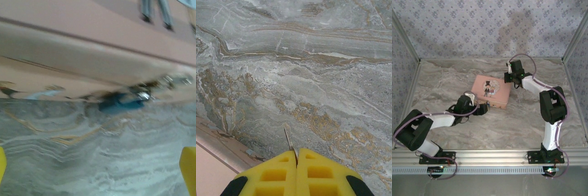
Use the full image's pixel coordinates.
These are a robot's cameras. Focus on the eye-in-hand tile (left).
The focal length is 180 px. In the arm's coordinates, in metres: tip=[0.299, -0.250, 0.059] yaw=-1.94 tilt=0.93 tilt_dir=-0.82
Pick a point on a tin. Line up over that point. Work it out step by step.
Tin: pixel (56, 8)
Where the gripper would land: (62, 157)
Gap right in the picture ≈ -0.038 m
Gap up in the picture ≈ 0.043 m
Picture right, in the arm's axes = (cos(yaw), sin(yaw)) = (cos(-1.94), sin(-1.94)) = (-0.361, -0.933)
Picture up, in the arm's axes = (-sin(yaw), cos(yaw)) = (0.933, -0.361)
Move = gap right × picture right + gap up × picture up = -0.038 × (-0.361, -0.933) + 0.043 × (0.933, -0.361) = (0.054, 0.020) m
Goal = tip + move = (0.299, -0.250) + (0.054, 0.020) = (0.353, -0.230) m
Distance to move = √(0.054² + 0.020²) = 0.058 m
Already lined up (within 0.02 m)? 0.058 ≥ 0.02, so no
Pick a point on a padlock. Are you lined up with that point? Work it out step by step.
Padlock: pixel (119, 103)
Where the gripper would land: (62, 157)
Gap right in the picture ≈ 0.026 m
Gap up in the picture ≈ 0.035 m
Picture right, in the arm's axes = (cos(yaw), sin(yaw)) = (cos(-1.94), sin(-1.94)) = (-0.361, -0.933)
Picture up, in the arm's axes = (-sin(yaw), cos(yaw)) = (0.933, -0.361)
Move = gap right × picture right + gap up × picture up = 0.026 × (-0.361, -0.933) + 0.035 × (0.933, -0.361) = (0.023, -0.037) m
Goal = tip + move = (0.299, -0.250) + (0.023, -0.037) = (0.322, -0.287) m
Distance to move = √(0.023² + (-0.037)²) = 0.044 m
Lined up (within 0.02 m)? 0.044 ≥ 0.02, so no
